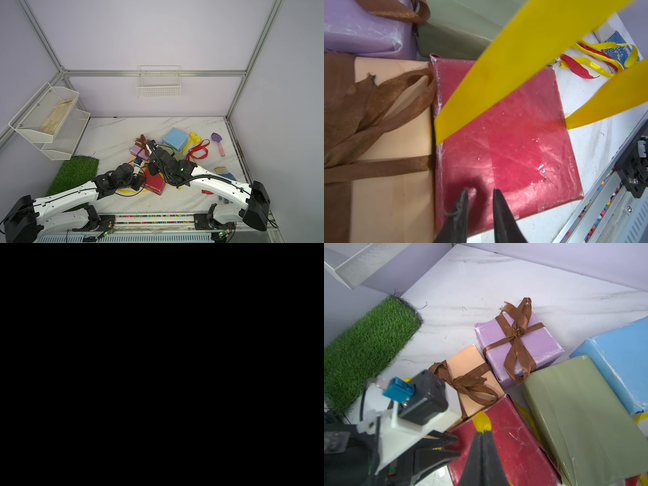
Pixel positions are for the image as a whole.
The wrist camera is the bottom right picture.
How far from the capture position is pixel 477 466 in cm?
6.5

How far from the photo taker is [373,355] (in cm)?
38.3

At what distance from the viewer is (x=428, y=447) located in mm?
183

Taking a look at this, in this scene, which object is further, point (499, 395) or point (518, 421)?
point (499, 395)

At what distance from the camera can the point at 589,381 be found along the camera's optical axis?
0.812ft

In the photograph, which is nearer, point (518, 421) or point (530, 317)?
point (518, 421)

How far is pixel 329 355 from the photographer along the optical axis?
39.2cm

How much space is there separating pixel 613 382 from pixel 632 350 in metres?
0.066

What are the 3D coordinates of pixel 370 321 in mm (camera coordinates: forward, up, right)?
(428, 130, -378)

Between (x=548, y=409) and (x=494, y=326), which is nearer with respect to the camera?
(x=548, y=409)

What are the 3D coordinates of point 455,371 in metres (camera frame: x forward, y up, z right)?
(0.282, -0.014, -0.064)

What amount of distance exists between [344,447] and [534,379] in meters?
0.260

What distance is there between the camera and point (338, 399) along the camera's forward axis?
1.132 feet

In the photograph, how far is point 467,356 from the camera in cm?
29.3

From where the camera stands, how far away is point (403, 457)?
13.6 cm

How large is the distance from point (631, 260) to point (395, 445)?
2.091 ft

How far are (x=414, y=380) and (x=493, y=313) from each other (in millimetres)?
351
